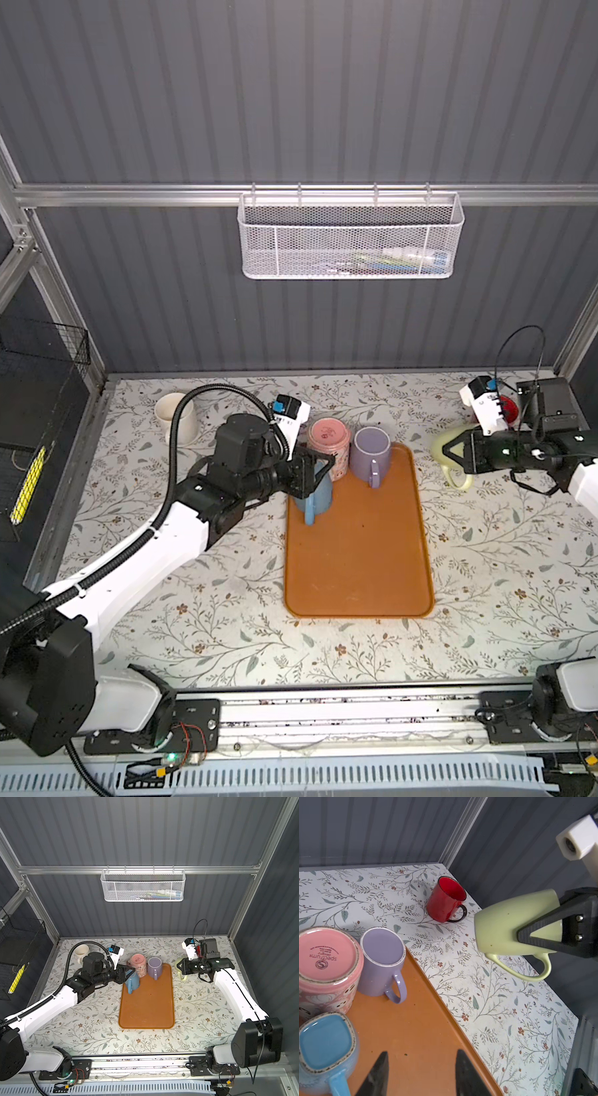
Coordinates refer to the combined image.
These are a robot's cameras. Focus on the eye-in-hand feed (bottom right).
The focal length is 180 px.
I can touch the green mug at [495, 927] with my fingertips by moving 11 cm to the right, 1 cm up and 18 cm forward.
